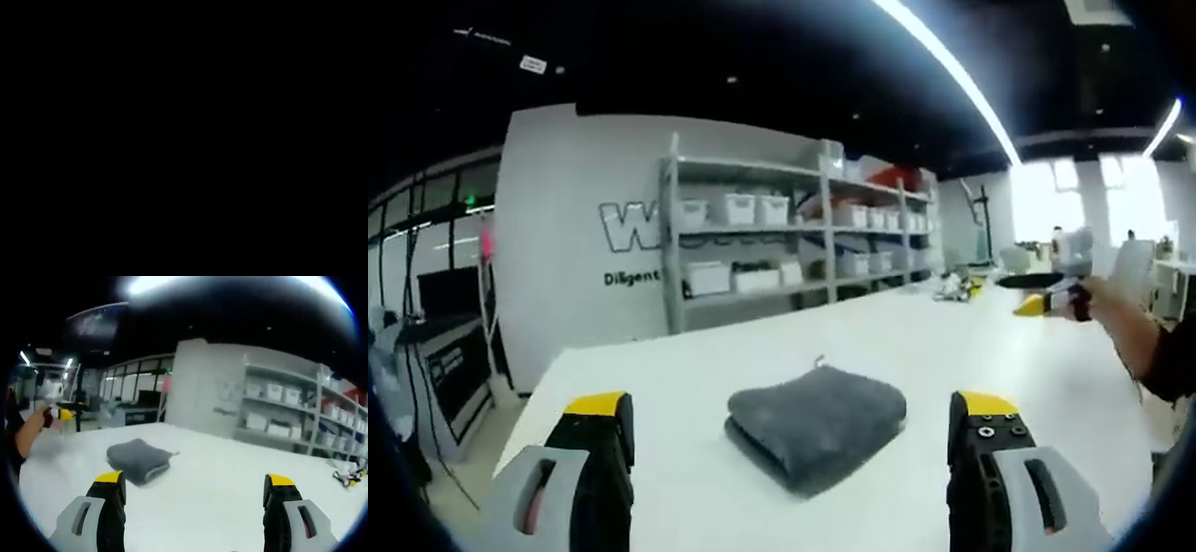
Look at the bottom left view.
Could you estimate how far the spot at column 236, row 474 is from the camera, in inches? 16.4 inches
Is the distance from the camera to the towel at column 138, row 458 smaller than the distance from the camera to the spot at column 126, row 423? yes
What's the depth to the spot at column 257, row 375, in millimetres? 2152 millimetres
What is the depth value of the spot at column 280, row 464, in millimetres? 510 millimetres
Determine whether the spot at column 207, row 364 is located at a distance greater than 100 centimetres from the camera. yes
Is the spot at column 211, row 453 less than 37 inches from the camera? yes
